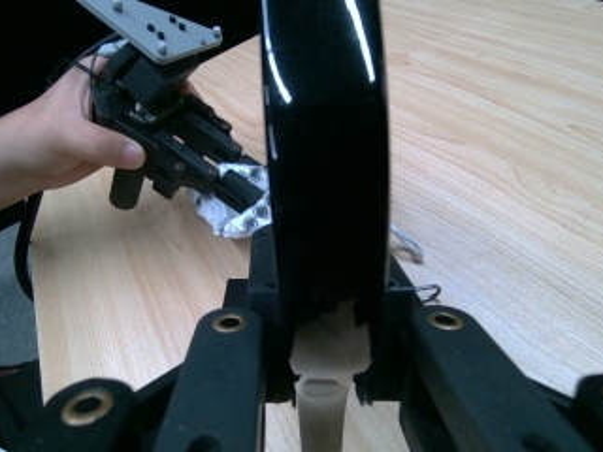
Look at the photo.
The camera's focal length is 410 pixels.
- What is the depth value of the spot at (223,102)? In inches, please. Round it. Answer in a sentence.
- I'd say 18 in.
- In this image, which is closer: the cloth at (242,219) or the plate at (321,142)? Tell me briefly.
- Going with the plate.
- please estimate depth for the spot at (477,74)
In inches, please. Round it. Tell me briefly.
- 15 in from the camera.
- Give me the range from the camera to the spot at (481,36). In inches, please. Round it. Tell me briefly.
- Roughly 17 in from the viewpoint.
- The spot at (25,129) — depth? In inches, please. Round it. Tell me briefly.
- Close to 10 in.
